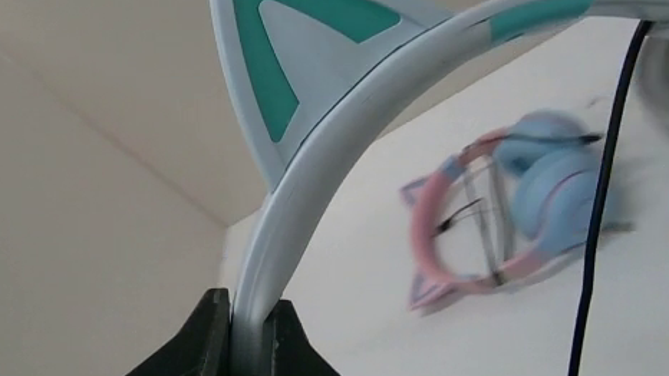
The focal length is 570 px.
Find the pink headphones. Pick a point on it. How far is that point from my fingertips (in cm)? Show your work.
Where the fingertips would meet: at (251, 305), depth ≈ 14.9 cm
Pink headphones: at (543, 149), depth ≈ 50.8 cm
Forward = object depth - fingertip depth = 50.8 - 14.9 = 35.9 cm
Right of the fingertips ≈ 25.0 cm
Down from the fingertips ≈ -10.0 cm
Total distance = √(forward² + right² + down²) = √(35.9² + 25.0² + (-10.0)²) = 44.9 cm
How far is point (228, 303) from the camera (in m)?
0.128
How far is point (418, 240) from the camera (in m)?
0.620
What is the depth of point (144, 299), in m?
0.776
